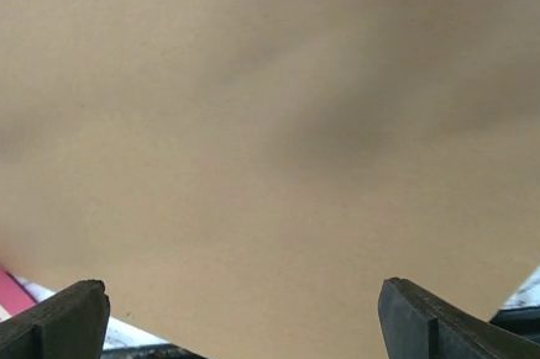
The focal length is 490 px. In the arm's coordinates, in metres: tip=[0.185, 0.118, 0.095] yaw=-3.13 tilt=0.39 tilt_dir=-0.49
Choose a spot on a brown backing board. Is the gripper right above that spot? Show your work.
Brown backing board: pixel (239, 126)
Spot straight below the gripper: (310, 160)
Offset right in the image ~ -0.032 m
Offset up in the image ~ 0.011 m
Image right, in the arm's axes = (cos(yaw), sin(yaw)) = (cos(-3.13), sin(-3.13)) = (-1.000, -0.012)
Image up, in the arm's axes = (-sin(yaw), cos(yaw)) = (0.012, -1.000)
Move = offset right * image right + offset up * image up = -0.032 * (-1.000, -0.012) + 0.011 * (0.012, -1.000) = (0.032, -0.011) m
Target = tip + move = (0.185, 0.118) + (0.032, -0.011) = (0.217, 0.107) m
Distance to move = sqrt(0.032**2 + (-0.011)**2) = 0.034 m
Lined up (within 0.02 m)? 0.034 >= 0.02, so no
